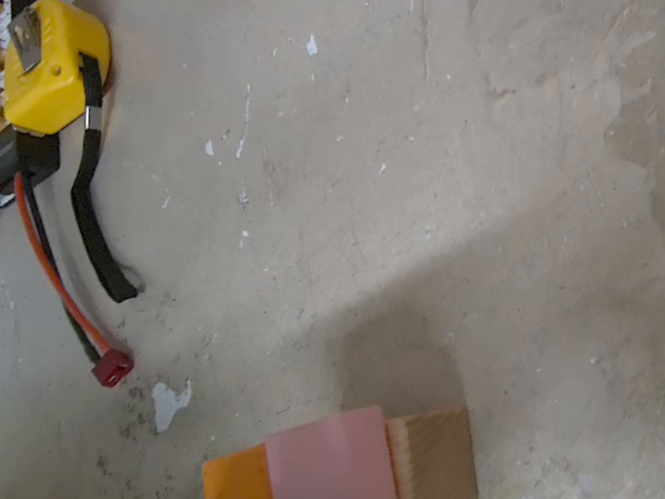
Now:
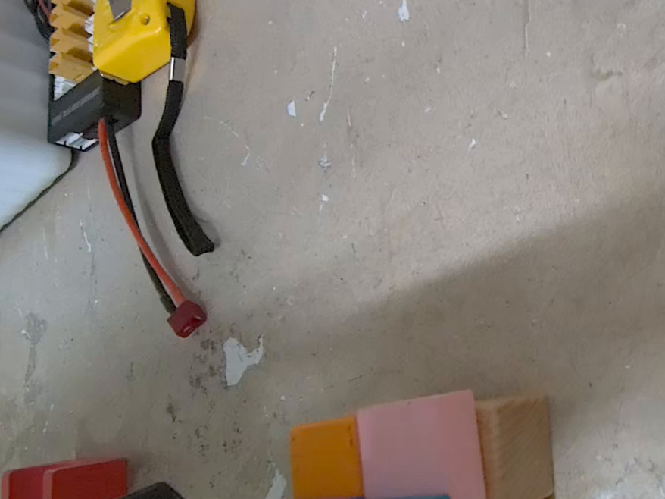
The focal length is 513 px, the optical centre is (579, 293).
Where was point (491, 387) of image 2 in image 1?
[412, 404]
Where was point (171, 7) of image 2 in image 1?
[83, 57]
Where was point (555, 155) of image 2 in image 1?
[460, 173]
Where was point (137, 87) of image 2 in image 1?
[55, 138]
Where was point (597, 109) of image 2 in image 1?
[496, 126]
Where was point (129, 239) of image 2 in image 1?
[51, 293]
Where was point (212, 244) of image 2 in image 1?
[135, 290]
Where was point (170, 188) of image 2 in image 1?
[91, 237]
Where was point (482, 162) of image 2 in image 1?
[392, 185]
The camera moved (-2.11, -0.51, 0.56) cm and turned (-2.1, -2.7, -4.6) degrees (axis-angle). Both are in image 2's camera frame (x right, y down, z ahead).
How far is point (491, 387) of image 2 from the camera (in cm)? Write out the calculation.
Same point in image 1: (412, 404)
Lens distortion: small, but non-square pixels can throw off triangulation
Depth by eye ≈ 17.5 cm
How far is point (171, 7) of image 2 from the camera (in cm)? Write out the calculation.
Same point in image 1: (83, 57)
Lens distortion: small, but non-square pixels can throw off triangulation
Depth by eye ≈ 25.9 cm
